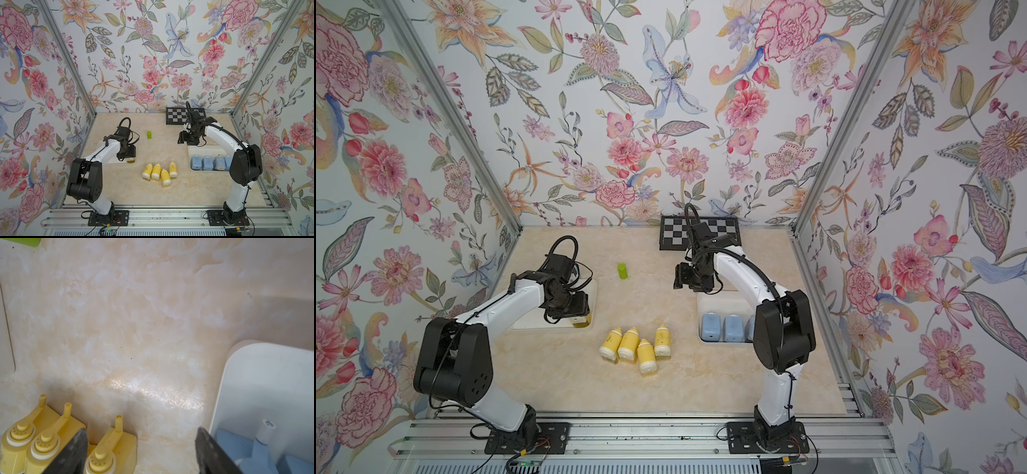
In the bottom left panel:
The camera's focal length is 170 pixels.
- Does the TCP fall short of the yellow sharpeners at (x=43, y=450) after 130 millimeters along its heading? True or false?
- False
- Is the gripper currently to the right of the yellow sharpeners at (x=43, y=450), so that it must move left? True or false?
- True
